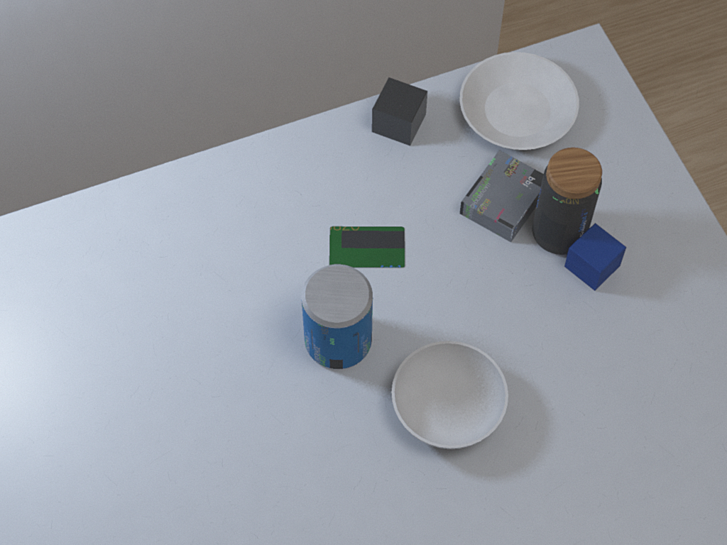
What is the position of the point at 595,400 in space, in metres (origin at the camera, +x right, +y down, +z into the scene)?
(0.249, 0.138, 1.525)

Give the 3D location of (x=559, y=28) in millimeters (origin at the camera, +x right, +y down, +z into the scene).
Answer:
(384, -478, 2771)

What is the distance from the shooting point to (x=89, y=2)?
1.769m

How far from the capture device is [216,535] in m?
1.451

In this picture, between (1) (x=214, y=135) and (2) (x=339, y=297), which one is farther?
(1) (x=214, y=135)

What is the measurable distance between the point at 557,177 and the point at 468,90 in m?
0.242

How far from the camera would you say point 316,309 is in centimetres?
145.3

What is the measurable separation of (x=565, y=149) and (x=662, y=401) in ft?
0.953

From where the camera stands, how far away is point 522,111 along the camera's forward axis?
1.701 metres

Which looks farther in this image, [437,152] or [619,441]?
[437,152]

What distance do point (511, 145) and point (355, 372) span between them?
1.102 feet

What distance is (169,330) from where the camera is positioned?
1563 mm

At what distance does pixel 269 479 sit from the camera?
1481 mm

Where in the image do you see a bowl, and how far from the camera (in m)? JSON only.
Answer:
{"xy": [449, 394], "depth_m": 1.523}

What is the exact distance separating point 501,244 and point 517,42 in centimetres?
121.7

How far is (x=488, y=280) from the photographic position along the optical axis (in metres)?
1.595

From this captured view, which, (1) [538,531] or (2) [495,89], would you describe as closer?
(1) [538,531]

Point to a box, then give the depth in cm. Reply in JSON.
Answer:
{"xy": [503, 196], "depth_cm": 161.5}

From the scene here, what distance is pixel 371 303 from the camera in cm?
146.1
